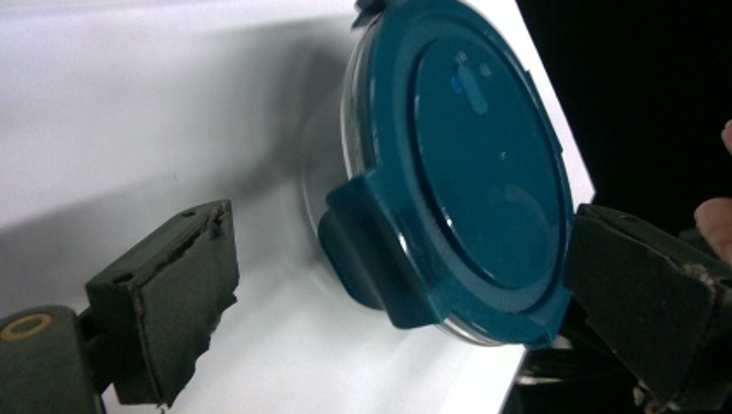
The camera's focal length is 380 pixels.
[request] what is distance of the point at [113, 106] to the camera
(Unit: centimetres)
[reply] roughly 12.7 centimetres
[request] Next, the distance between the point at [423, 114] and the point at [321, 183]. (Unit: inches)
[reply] roughly 2.7 inches
